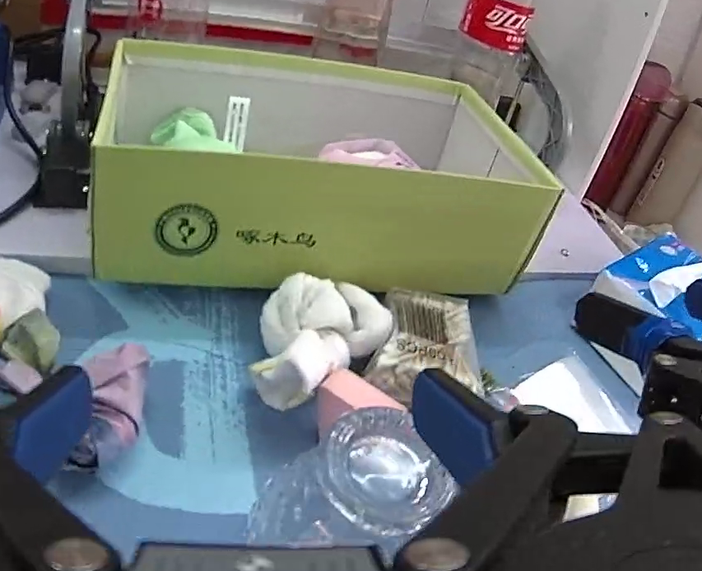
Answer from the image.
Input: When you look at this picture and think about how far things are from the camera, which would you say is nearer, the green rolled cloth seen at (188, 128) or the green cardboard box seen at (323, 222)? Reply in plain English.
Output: Looks like the green cardboard box.
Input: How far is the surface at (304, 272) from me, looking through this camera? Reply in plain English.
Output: It's 35.8 centimeters away.
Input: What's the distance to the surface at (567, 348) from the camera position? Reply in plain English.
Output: Maybe 42.3 centimeters.
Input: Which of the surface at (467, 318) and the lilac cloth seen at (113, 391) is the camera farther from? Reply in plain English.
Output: The surface at (467, 318), by depth.
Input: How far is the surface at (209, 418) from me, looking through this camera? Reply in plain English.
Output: Looks like 30.0 centimeters.
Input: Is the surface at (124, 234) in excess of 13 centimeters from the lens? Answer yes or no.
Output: yes
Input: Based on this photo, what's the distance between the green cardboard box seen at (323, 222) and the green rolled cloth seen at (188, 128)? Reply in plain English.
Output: It comes to 13.8 centimeters.
